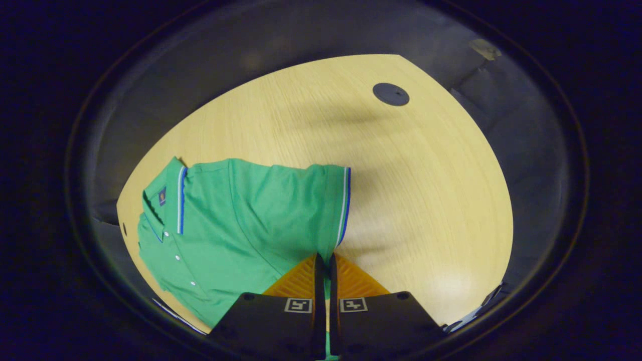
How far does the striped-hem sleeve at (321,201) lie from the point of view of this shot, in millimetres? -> I'd estimate 154 millimetres.
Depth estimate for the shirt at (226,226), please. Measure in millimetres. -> Roughly 151 millimetres from the viewpoint.
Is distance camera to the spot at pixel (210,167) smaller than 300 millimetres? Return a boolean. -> true
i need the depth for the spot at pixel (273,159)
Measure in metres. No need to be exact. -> 0.17 metres.
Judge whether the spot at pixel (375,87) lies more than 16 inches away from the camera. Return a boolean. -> false
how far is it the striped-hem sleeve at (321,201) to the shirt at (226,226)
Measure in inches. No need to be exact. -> Approximately 4 inches.
